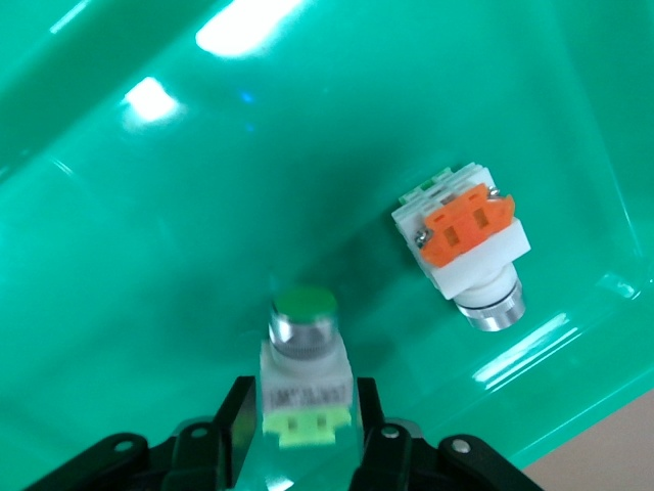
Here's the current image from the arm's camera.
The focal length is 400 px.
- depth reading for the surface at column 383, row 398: 19.8 centimeters.
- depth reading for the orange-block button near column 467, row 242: 13.3 centimeters.
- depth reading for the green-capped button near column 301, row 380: 15.4 centimeters.
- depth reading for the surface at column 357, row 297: 17.3 centimeters.
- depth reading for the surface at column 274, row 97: 13.8 centimeters.
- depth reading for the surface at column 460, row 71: 14.4 centimeters.
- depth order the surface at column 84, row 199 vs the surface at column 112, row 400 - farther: The surface at column 112, row 400.
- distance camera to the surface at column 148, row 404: 17.9 centimeters.
